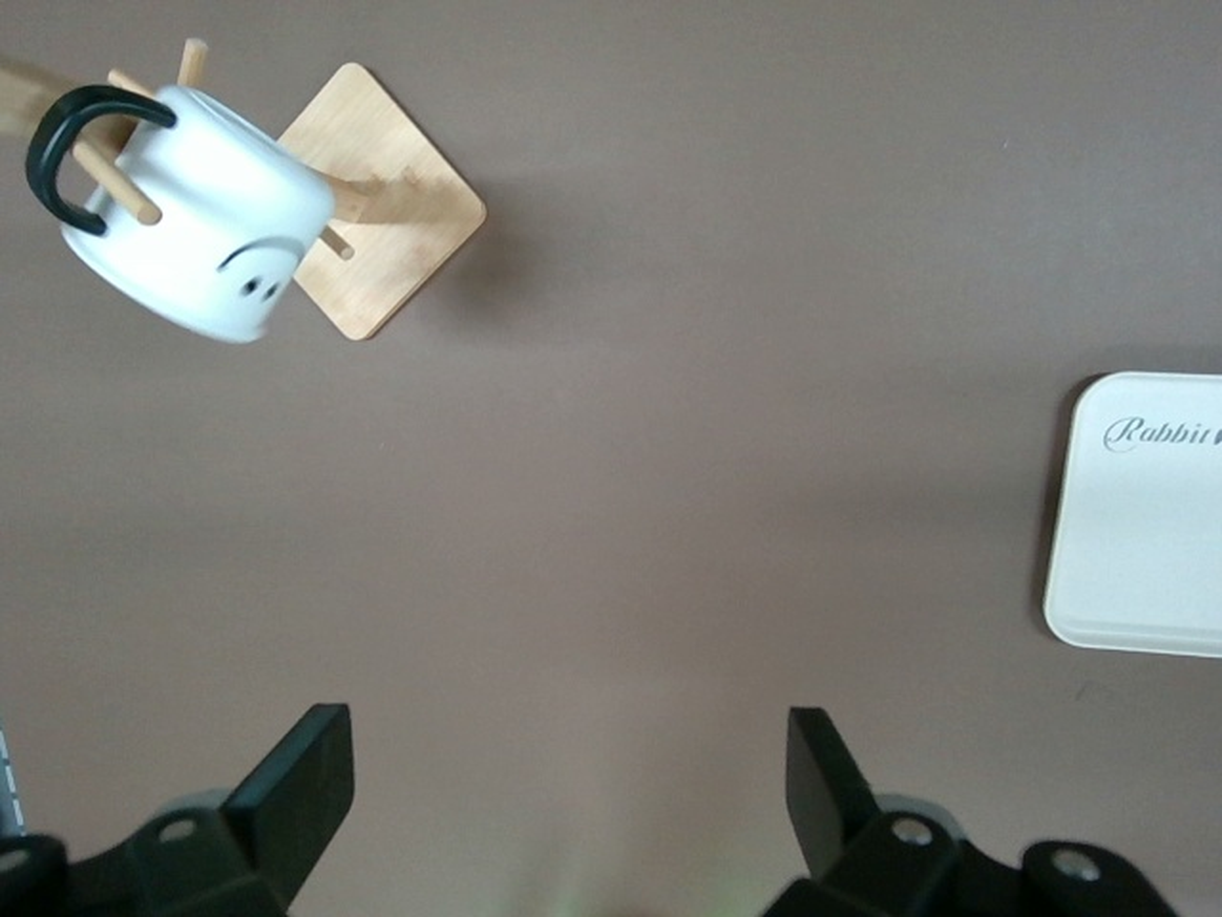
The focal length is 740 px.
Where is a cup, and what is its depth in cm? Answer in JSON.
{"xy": [243, 209], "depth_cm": 32.3}
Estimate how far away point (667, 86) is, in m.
0.56
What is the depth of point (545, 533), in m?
0.64
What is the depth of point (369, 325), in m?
0.62
